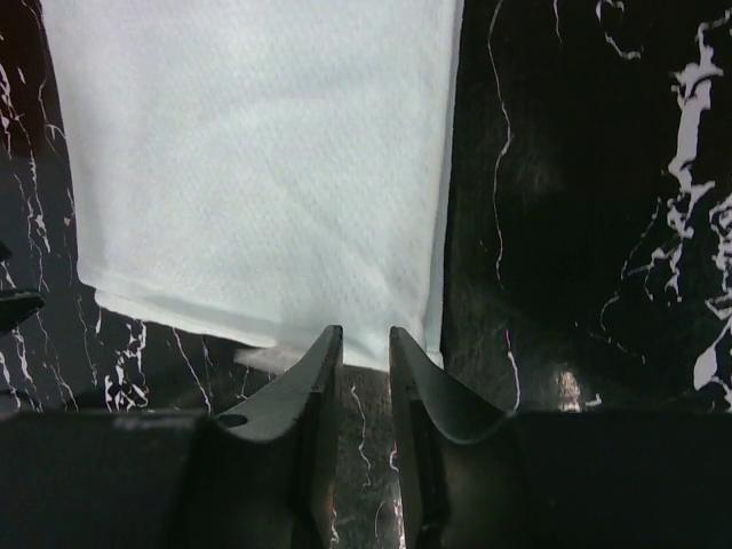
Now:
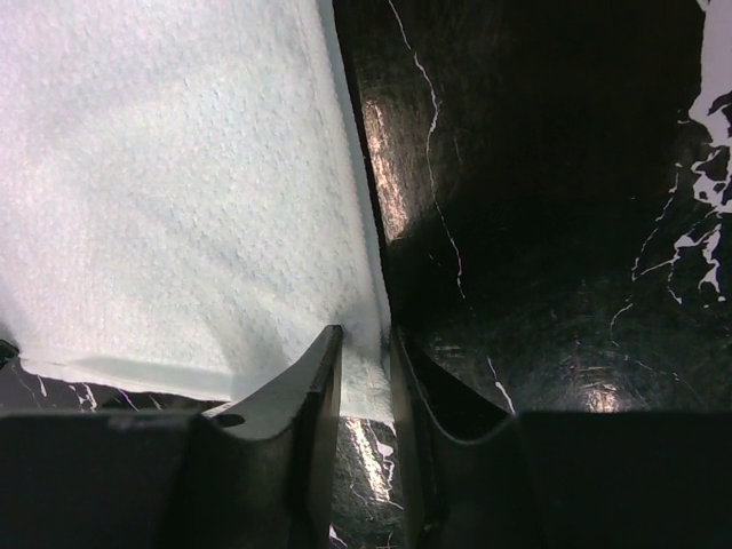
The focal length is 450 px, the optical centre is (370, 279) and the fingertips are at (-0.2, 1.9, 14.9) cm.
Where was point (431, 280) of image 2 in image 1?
[477, 262]
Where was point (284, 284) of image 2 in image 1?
[367, 247]
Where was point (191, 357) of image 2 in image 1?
[251, 303]
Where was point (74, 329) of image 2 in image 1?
[159, 267]
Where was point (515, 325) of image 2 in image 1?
[532, 304]
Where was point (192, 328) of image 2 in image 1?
[268, 276]
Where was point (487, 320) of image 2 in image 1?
[512, 298]
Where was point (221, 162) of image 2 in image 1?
[350, 153]
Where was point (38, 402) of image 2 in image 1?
[86, 338]
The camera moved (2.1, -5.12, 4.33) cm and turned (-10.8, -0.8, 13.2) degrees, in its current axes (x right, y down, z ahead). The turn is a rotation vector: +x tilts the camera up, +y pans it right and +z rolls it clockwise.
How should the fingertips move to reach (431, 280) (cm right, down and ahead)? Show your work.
Match in image 1: (477, 262)
Lens distortion: small
Without the rotation = (477, 262) rotated by (10.8, 0.8, -13.2) degrees = (470, 150)
Parallax in y = 150 - 280 = -130 px
Pixels from centre = 150 - 279 = -129 px
Depth = (focal length · move down - pixels from centre · move ahead) / parallax = (450 · (-5.12) - (-129) · 4.33) / (-130) = (-2304 - (-558.57)) / (-130) = -1745.43 / (-130) = 13.4 cm
Right of the camera = (x - centre x) · depth / focal length = (431 - 370) · 13.4 / 450 = 1.8 cm
Down from the camera = (y - centre y) · depth / focal length = (280 - 279) · 13.4 / 450 = 0.0 cm
Offset = (right, down, depth) - fingertips = (1.8, 0.0, 13.4) - (-0.2, 1.9, 14.9) = (2.0, -1.9, -1.5) cm
Between the fingers? no
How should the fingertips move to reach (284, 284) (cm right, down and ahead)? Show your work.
Match in image 1: (367, 247)
Lens distortion: small
Without the rotation = (367, 247) rotated by (10.8, 0.8, -13.2) degrees = (356, 161)
Parallax in y = 161 - 284 = -123 px
Pixels from centre = 161 - 279 = -118 px
Depth = (focal length · move down - pixels from centre · move ahead) / parallax = (450 · (-5.12) - (-118) · 4.33) / (-123) = (-2304 - (-510.94)) / (-123) = -1793.06 / (-123) = 14.6 cm
Right of the camera = (x - centre x) · depth / focal length = (284 - 370) · 14.6 / 450 = -2.8 cm
Down from the camera = (y - centre y) · depth / focal length = (284 - 279) · 14.6 / 450 = 0.2 cm
Offset = (right, down, depth) - fingertips = (-2.8, 0.2, 14.6) - (-0.2, 1.9, 14.9) = (-2.6, -1.7, -0.3) cm
Between the fingers? maybe
